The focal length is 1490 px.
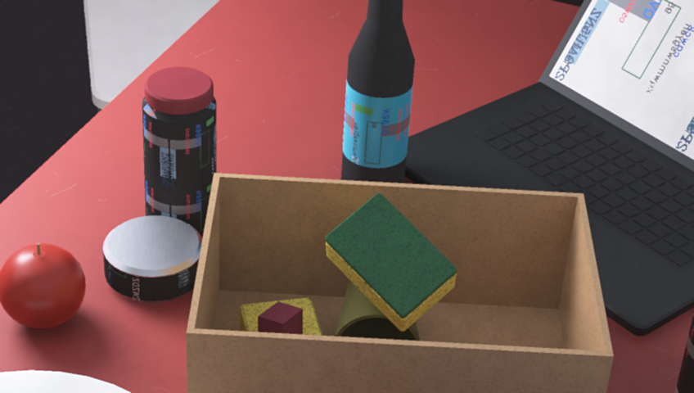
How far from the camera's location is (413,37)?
1.659 metres

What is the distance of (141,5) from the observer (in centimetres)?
270.3

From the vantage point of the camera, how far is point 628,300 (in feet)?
4.180

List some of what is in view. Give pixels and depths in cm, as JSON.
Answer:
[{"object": "jar", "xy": [179, 144], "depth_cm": 126.7}, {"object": "laptop", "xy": [599, 148], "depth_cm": 146.6}]

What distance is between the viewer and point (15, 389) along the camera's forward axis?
114.2 centimetres

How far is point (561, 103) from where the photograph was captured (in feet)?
5.035

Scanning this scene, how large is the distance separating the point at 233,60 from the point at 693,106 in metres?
0.484

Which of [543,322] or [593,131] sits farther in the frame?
[593,131]

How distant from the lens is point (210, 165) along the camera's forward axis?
1300 mm

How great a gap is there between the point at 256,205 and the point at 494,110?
1.264ft

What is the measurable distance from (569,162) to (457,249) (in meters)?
0.250

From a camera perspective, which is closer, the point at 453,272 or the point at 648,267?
the point at 453,272

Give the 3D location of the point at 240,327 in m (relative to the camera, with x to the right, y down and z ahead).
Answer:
(-0.087, 0.106, 1.211)

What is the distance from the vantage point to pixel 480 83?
62.37 inches

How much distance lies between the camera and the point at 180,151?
1.271 meters

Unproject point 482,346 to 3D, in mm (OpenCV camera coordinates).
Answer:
(95, 105, 1048)

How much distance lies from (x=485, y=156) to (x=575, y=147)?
0.305ft

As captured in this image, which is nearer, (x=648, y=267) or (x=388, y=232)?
(x=388, y=232)
